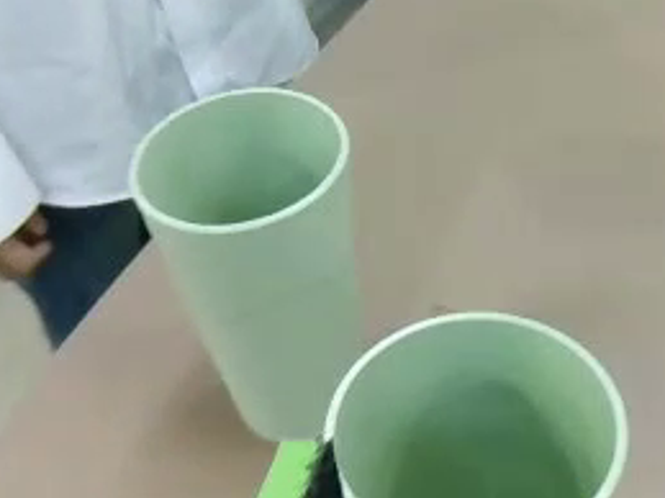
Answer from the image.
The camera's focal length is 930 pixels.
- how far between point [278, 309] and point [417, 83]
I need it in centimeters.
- That's roughly 32.9 cm.
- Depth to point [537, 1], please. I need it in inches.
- Depth: 28.5 in.
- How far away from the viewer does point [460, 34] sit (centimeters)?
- The camera is 69.8 cm from point [460, 34].
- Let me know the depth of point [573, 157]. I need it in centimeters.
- I'd say 58.3 cm.
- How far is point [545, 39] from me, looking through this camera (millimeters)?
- Roughly 682 mm.
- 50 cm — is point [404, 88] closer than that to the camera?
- No
